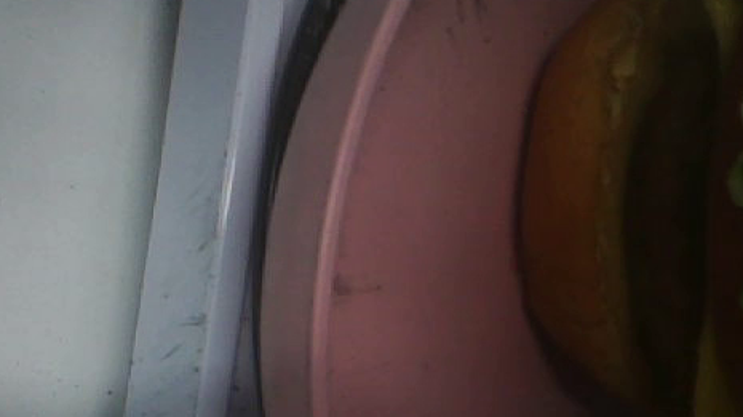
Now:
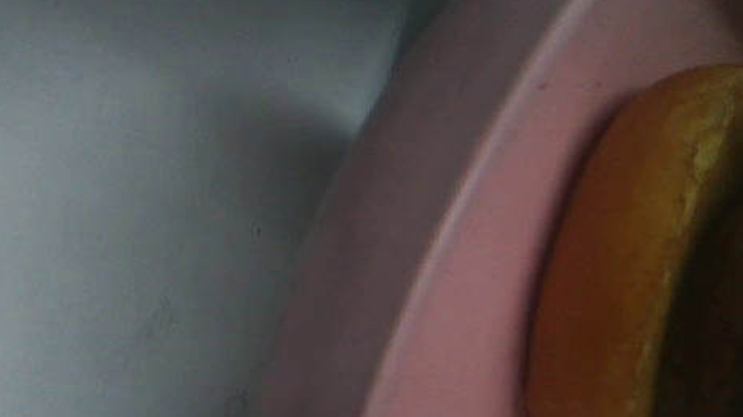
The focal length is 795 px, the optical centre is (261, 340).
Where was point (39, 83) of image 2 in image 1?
out of view
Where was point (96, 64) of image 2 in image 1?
out of view
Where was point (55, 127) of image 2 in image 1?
out of view
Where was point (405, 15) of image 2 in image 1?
out of view
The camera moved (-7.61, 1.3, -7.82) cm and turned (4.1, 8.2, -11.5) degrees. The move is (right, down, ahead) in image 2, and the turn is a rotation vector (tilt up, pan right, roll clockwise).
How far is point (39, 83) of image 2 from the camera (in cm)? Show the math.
Match in image 1: out of view, so can't triangulate
Depth by eye ≈ 19.3 cm
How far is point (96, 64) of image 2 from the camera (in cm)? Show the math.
Match in image 1: out of view, so can't triangulate
Depth by eye ≈ 20.2 cm
